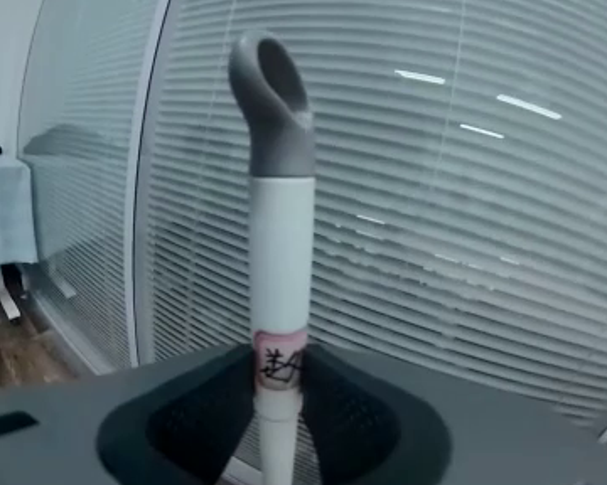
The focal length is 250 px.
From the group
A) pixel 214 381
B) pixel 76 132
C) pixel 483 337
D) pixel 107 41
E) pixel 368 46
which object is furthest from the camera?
pixel 76 132

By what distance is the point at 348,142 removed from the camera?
33.0 cm

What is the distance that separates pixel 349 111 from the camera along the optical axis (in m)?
0.319

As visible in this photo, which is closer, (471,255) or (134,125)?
(471,255)

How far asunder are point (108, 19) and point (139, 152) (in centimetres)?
43.7

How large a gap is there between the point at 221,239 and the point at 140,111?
32.5cm

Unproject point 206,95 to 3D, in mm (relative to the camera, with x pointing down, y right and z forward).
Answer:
(-258, -168, 382)

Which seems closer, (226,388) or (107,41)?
(226,388)

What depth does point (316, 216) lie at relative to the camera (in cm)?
37.1

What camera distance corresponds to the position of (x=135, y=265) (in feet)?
1.755

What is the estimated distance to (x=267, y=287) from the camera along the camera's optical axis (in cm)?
8.9

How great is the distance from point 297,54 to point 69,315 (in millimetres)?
1237

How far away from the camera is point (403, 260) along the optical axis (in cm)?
34.4

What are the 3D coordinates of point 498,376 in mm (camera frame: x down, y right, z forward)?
(215, 306, 330)

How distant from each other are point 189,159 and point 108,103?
326 millimetres

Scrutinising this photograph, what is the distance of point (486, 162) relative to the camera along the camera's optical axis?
0.914 ft

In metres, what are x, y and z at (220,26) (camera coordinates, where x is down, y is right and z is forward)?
(-0.381, -0.143, 0.342)

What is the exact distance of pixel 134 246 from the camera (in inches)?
20.36

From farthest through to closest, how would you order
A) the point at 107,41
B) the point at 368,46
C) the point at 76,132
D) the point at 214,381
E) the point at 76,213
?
1. the point at 76,213
2. the point at 76,132
3. the point at 107,41
4. the point at 368,46
5. the point at 214,381

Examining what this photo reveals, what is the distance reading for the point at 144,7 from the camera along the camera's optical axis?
0.375 meters

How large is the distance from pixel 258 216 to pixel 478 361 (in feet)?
1.401

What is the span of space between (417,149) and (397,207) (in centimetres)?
8.2

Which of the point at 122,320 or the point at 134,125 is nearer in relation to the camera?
the point at 134,125
